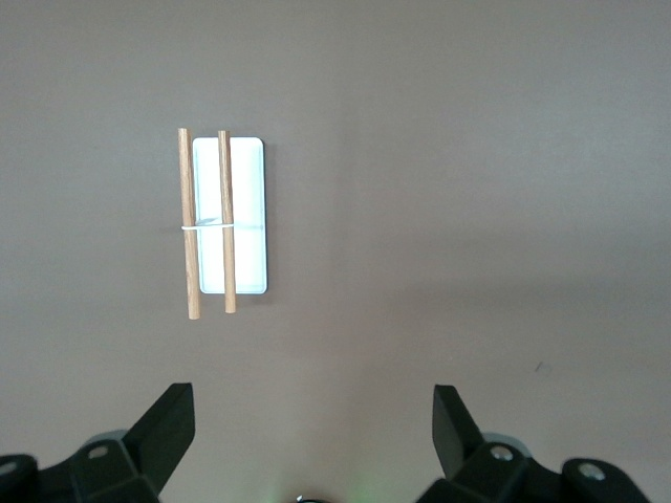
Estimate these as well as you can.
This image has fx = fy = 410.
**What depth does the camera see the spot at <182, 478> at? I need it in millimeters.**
approx. 710 millimeters

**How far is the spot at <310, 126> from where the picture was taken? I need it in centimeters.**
approx. 61.0 centimeters

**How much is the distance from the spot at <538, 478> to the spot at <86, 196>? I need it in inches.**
approx. 27.9 inches

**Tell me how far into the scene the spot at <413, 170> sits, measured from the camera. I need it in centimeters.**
approx. 61.7 centimeters

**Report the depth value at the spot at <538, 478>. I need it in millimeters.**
approx. 101 millimeters

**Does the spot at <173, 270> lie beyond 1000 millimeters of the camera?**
no

